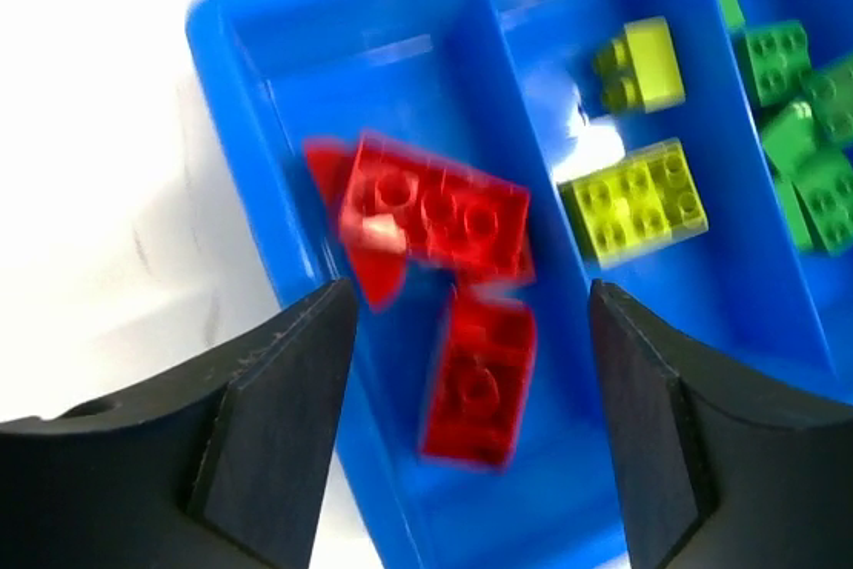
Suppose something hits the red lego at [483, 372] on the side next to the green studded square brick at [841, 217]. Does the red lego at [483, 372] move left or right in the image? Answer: Left.
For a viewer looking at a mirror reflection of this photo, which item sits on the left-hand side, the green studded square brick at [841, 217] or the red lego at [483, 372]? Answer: The green studded square brick.
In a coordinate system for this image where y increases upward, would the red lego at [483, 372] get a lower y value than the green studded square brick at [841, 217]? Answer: Yes.
